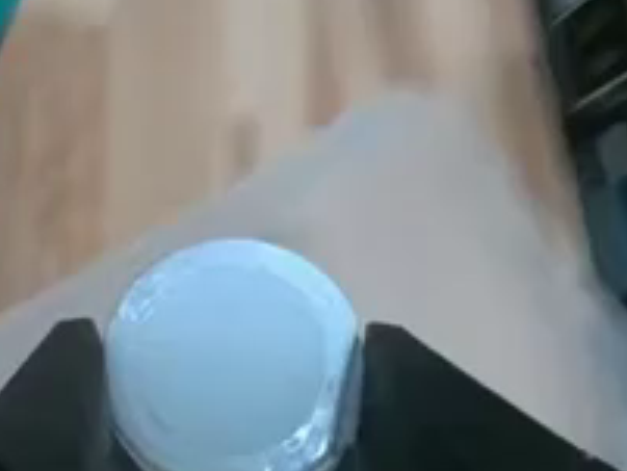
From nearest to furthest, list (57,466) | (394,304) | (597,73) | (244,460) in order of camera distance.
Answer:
1. (57,466)
2. (244,460)
3. (394,304)
4. (597,73)

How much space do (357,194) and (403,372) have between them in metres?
0.25

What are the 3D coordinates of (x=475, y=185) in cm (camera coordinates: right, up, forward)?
(5.8, 1.9, 37.9)

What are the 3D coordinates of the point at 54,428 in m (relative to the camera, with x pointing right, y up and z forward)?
(-0.020, -0.015, 0.078)

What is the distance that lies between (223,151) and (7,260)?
84mm

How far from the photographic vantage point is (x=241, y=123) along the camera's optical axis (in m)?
0.34

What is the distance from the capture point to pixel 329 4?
382 millimetres

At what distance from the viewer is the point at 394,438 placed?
3.76 inches

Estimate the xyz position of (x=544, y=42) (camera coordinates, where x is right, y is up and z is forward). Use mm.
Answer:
(92, 79, 422)

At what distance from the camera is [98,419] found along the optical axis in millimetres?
86

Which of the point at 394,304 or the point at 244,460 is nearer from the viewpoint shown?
the point at 244,460

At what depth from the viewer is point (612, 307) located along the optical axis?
15.20 inches

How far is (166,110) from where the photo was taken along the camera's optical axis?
0.32 metres

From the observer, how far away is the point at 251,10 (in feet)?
1.19

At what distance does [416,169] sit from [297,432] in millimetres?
277

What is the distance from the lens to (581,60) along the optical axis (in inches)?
15.80

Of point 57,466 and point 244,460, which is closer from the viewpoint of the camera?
point 57,466

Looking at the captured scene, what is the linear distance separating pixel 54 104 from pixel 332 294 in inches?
8.73

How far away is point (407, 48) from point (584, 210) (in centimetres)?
9.2

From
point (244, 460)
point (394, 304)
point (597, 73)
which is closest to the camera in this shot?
point (244, 460)

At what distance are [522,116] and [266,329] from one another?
0.32 meters

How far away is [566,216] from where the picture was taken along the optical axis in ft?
1.29
